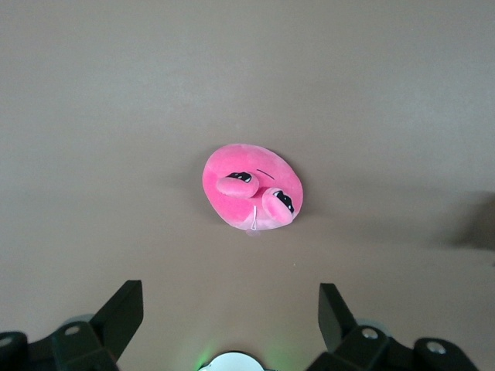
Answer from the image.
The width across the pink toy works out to 18 centimetres.
